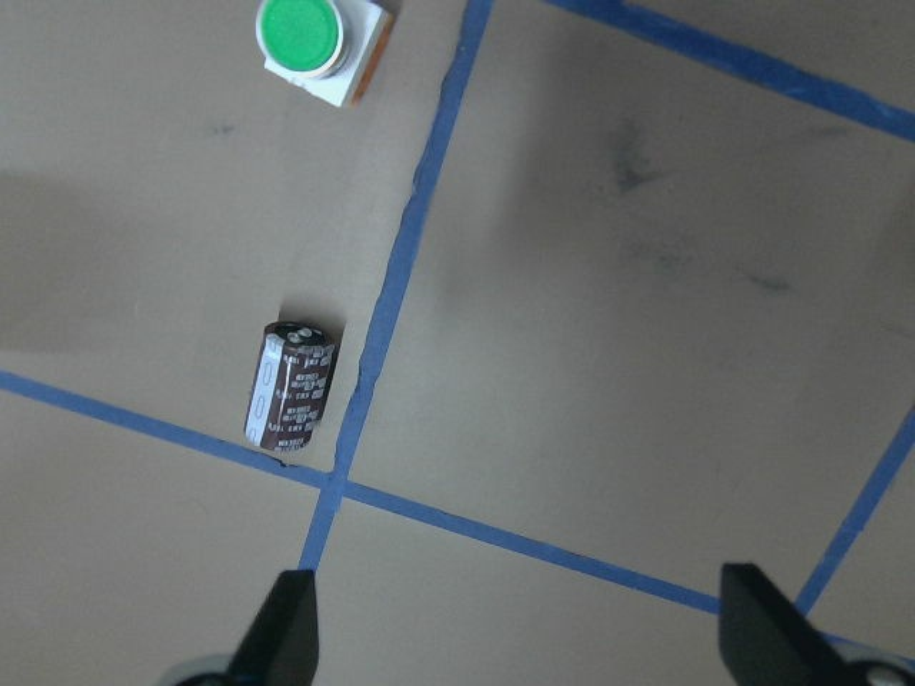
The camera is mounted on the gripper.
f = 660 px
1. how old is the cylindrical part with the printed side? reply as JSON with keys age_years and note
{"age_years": null, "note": "can't tell the part's age from the photo"}
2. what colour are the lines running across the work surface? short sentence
The lines are blue.
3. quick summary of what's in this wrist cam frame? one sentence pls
A dark cylindrical part that looks like a capacitor and a block with a round button sit on a taped-off flat surface, with two dark gripper fingers at the bottom edge.
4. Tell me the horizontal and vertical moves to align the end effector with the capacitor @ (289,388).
Shift 3.3 inches left and 1.1 inches up.
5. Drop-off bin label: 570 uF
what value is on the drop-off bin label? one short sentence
The bin label says 570 uF.
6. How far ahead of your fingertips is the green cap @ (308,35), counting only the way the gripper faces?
The green cap @ (308,35) is 2.2 inches ahead.
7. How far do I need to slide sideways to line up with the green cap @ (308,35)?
Approximately 2.3 inches left.
